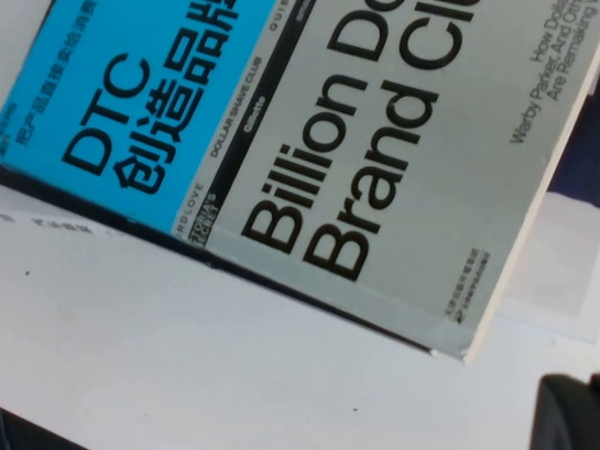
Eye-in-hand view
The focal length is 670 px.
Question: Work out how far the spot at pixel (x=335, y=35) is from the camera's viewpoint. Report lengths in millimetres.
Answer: 268

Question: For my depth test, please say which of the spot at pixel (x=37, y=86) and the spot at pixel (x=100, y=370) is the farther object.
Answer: spot at pixel (x=100, y=370)

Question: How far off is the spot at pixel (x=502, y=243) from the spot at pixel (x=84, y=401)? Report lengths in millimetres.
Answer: 269

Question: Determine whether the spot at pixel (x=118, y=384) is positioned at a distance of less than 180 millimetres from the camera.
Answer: No.

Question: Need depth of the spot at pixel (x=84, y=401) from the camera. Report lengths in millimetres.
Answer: 388

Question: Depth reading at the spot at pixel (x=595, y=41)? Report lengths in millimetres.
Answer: 231

